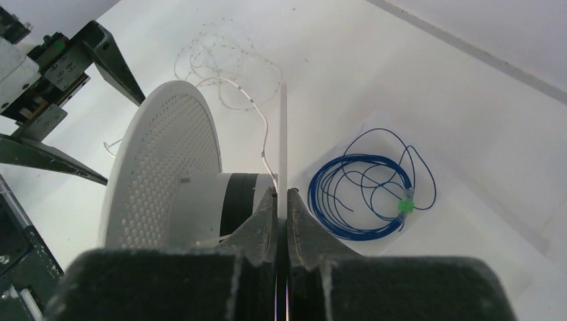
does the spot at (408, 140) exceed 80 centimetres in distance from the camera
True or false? False
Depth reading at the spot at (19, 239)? Its depth is about 46.4 centimetres.
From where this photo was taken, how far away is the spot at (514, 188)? I'd say 39.7 centimetres.
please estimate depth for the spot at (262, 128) Around 48.2 centimetres.
